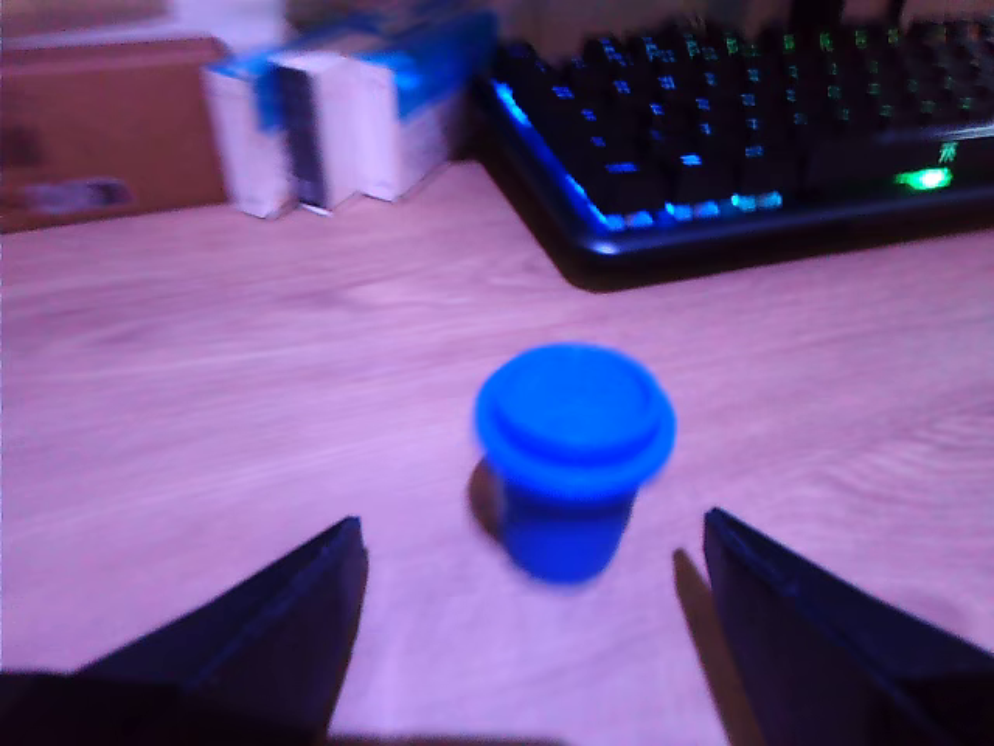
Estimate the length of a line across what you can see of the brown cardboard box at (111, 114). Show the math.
True span ≈ 5.6 cm
Edges: (107, 45), (118, 214)
Span in the image = √((118 − 107)² + (214 − 45)²) = 169 px
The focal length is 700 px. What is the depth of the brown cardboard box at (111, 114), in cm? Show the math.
Distance from the camera = focal length × true span ÷ span in the image = 700 × 5.6 ÷ 169 = 23.2 cm
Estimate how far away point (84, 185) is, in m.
0.244
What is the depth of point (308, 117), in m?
0.243
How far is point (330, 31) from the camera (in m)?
0.271
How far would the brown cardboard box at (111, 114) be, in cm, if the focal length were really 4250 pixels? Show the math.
Distance from the camera = focal length × true span ÷ span in the image = 4250 × 5.6 ÷ 169 = 140.8 cm
